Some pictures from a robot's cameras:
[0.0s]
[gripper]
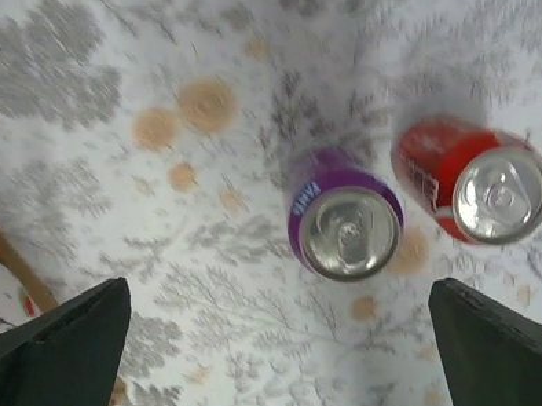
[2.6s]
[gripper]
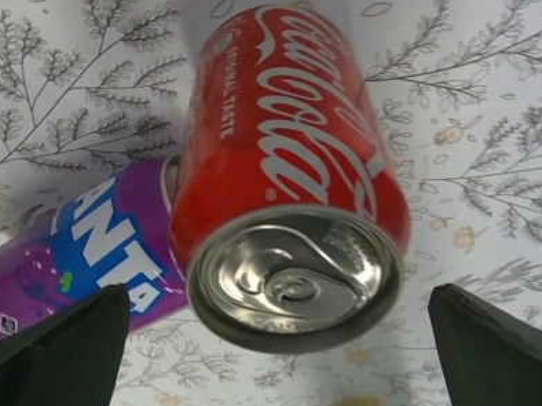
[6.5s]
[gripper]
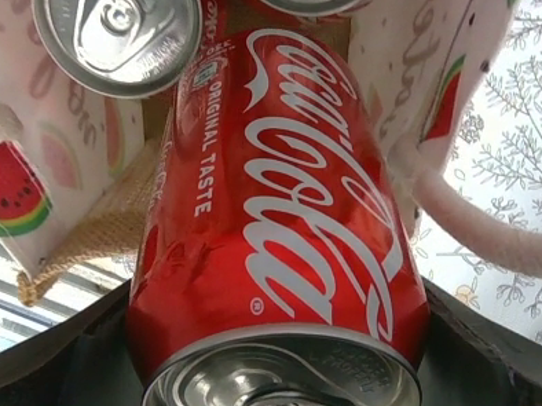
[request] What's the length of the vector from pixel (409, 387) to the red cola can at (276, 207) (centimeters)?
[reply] Roughly 4.2 cm.
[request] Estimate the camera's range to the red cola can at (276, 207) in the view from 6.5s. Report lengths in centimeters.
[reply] Roughly 10.2 cm.
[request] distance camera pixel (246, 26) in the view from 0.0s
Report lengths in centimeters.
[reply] Roughly 36.7 cm.
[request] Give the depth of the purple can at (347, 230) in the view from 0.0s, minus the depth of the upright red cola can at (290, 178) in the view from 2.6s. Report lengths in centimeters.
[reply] 16.4 cm.
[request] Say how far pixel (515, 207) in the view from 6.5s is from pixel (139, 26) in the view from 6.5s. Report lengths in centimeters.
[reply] Roughly 25.3 cm.
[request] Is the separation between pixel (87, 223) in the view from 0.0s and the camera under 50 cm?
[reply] Yes.
